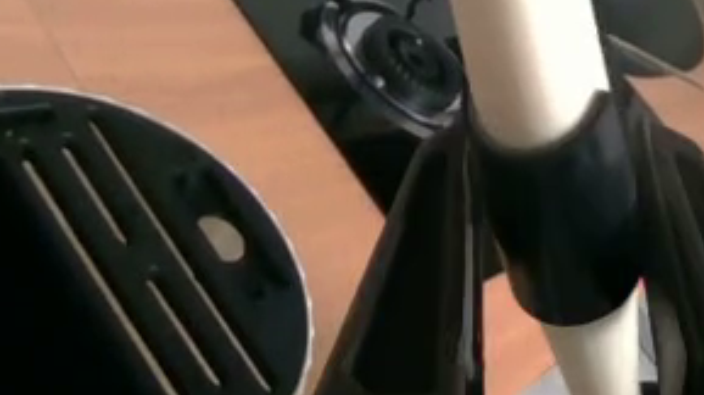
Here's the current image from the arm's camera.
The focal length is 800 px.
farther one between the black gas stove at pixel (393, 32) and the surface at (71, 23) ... black gas stove at pixel (393, 32)
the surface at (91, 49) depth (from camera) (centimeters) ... 56.6
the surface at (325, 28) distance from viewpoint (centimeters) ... 70.7
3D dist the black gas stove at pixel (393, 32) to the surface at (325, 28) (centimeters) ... 5.9
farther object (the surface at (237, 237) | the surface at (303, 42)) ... surface at (303, 42)
